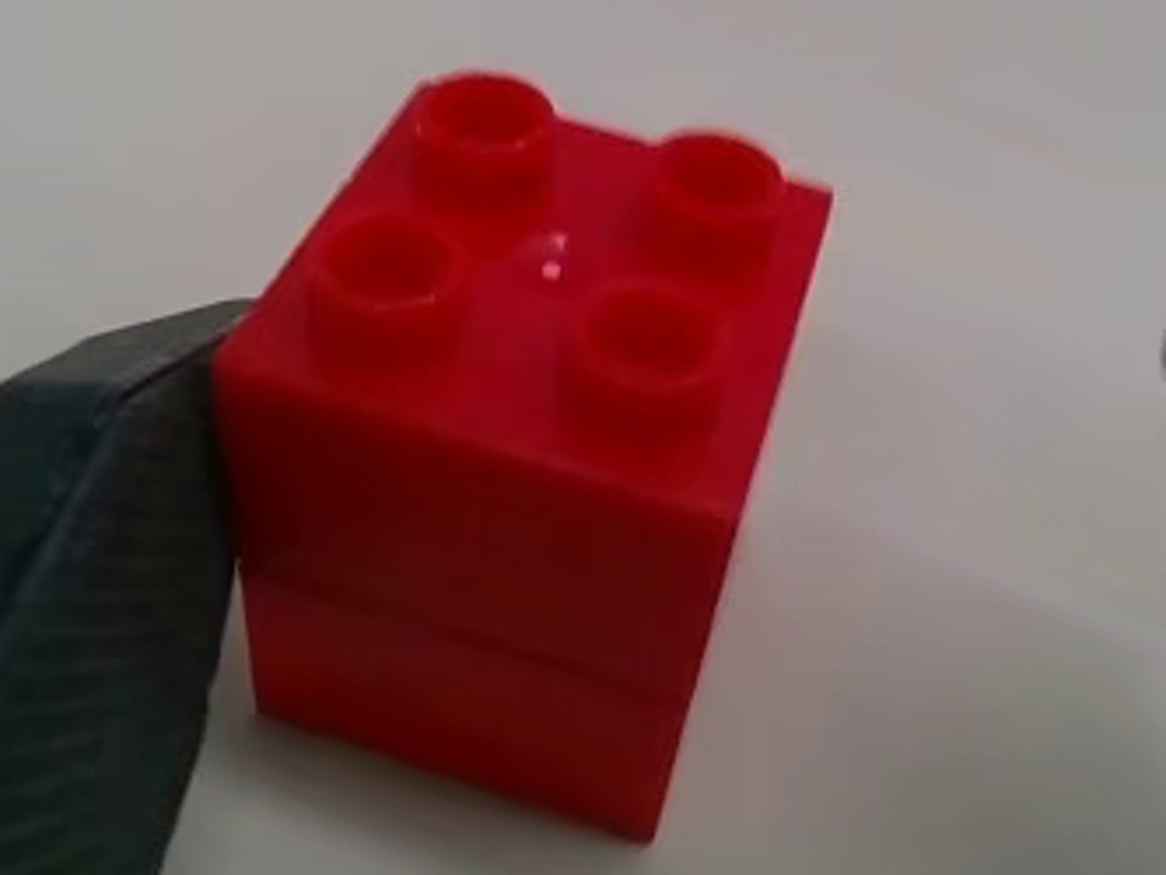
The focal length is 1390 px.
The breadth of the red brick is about 3.1 cm.
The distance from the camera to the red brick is 7.6 cm.
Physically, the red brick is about 4.7 cm in length.
